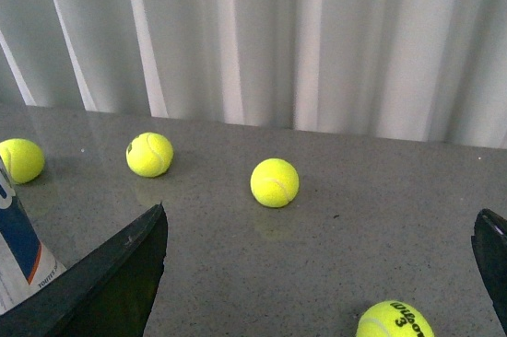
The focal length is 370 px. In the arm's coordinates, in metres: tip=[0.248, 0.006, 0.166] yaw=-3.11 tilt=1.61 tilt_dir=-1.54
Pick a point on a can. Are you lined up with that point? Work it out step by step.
Can: at (22, 266)
Where the gripper would land if lowered straight down: below the image
Gap right in the image ~ -0.205 m
Gap up in the image ~ 0.115 m
Image right, in the arm's axes = (cos(yaw), sin(yaw)) = (cos(-3.11), sin(-3.11)) = (-1.000, -0.032)
Image up, in the arm's axes = (-sin(yaw), cos(yaw)) = (0.032, -1.000)
Move = gap right * image right + gap up * image up = -0.205 * (-1.000, -0.032) + 0.115 * (0.032, -1.000) = (0.209, -0.108) m
Target = tip + move = (0.248, 0.006) + (0.209, -0.108) = (0.457, -0.102) m
Distance to move = sqrt(0.209**2 + (-0.108)**2) = 0.235 m
Lined up (within 0.02 m)? 0.235 >= 0.02, so no
